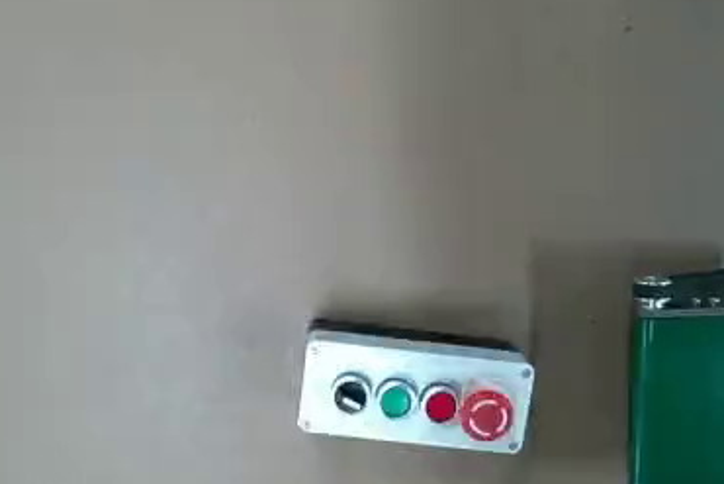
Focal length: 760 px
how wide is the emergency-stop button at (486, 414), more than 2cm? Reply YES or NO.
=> YES
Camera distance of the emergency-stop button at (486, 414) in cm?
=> 54.8cm
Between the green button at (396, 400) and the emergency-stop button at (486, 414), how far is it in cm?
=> 6.5cm
